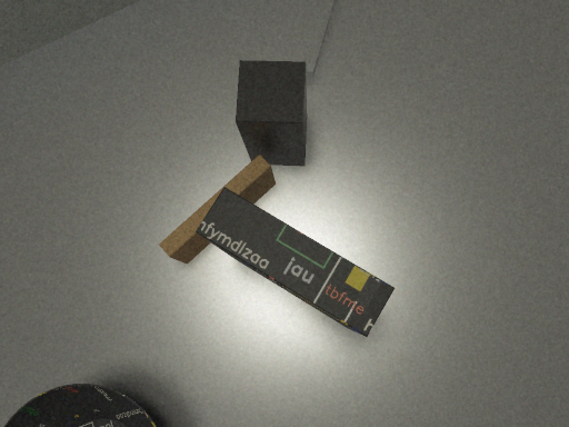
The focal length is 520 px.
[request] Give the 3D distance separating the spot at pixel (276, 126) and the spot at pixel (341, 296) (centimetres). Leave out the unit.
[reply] 13.8
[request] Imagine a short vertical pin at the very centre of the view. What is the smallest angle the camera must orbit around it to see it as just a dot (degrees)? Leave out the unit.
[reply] 11
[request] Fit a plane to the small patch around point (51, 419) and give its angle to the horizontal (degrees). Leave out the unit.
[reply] 51
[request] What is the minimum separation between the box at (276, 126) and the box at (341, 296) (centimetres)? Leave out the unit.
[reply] 5.8
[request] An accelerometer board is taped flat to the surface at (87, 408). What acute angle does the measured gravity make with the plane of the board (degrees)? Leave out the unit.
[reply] 42
